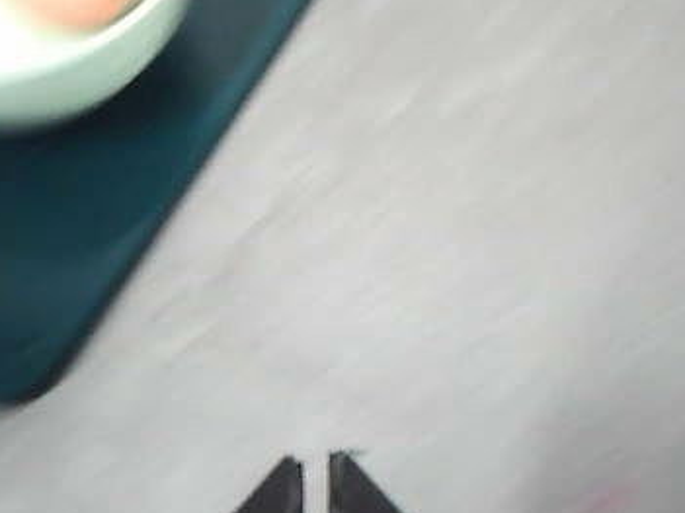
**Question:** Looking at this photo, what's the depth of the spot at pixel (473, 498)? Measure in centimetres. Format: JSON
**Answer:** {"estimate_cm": 27.7}

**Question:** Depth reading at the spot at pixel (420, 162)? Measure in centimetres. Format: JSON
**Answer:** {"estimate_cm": 34.1}

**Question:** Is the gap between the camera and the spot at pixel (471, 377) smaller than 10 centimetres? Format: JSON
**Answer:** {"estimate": false}

